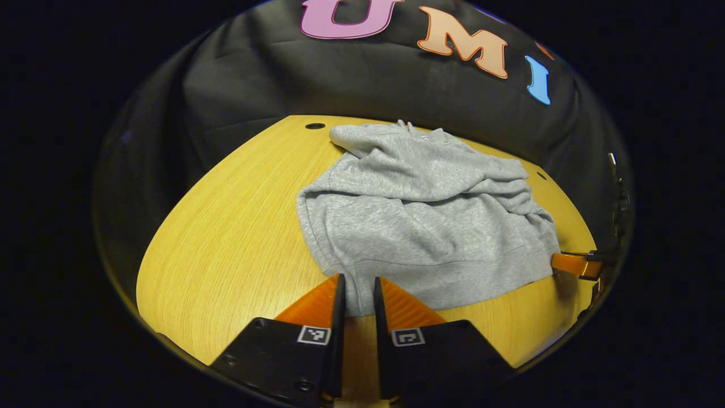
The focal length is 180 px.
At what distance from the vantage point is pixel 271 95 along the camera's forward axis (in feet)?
1.38

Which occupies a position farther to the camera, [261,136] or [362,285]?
[261,136]

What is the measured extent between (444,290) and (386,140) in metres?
0.22

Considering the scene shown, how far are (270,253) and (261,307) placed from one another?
0.201 feet

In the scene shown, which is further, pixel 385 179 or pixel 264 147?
pixel 264 147

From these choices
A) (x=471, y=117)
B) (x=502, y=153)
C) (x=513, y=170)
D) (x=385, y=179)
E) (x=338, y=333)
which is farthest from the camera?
(x=502, y=153)

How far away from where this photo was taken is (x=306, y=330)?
0.06m

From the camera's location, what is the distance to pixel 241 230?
0.546 feet

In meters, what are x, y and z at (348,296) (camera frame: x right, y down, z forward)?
(-0.012, 0.081, 0.129)

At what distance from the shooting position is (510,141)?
0.48 m

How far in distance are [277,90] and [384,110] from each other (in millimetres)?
354

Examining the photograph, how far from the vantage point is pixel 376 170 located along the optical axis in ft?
0.77

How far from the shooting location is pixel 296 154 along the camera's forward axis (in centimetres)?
29.9

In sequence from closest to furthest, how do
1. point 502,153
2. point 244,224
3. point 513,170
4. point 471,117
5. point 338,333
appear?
point 338,333, point 244,224, point 513,170, point 471,117, point 502,153

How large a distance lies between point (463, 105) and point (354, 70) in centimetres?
35.0

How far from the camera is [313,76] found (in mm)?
394

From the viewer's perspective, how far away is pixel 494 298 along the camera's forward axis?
0.13 metres

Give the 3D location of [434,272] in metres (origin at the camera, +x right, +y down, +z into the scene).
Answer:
(0.066, 0.069, 0.148)

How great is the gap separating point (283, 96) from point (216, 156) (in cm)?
35.7

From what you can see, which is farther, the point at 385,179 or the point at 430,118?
the point at 430,118

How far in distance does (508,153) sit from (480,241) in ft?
2.08

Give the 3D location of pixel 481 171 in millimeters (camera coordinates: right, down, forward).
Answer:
(188, -62, 239)

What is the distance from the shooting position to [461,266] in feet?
0.50
